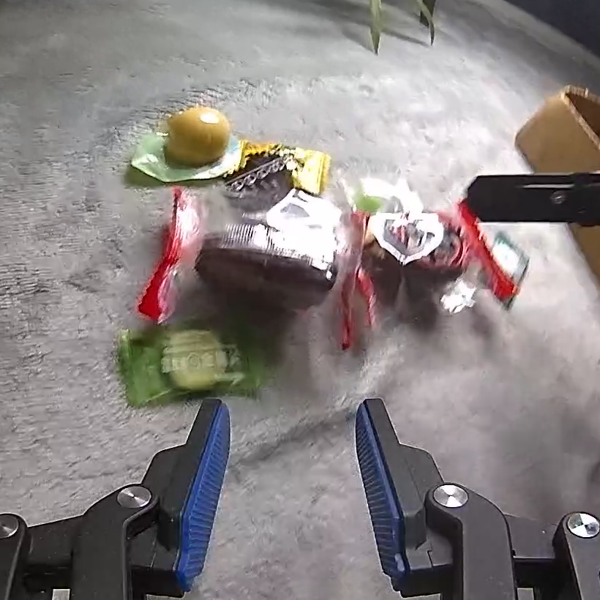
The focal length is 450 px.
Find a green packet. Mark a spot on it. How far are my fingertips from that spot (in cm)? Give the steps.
Where the fingertips would meet: pixel (294, 411), depth ≈ 13.1 cm
Green packet: pixel (163, 362), depth ≈ 14.7 cm
Ahead = object depth − fingertip depth = 14.7 − 13.1 = 1.6 cm
Right of the fingertips ≈ -4.4 cm
Down from the fingertips ≈ -1.2 cm
Straight-line distance = √(ahead² + right² + down²) = √(1.6² + (-4.4)² + (-1.2)²) = 4.8 cm
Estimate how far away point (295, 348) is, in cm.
16.8
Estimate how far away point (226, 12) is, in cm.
26.7
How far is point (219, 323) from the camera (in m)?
0.161
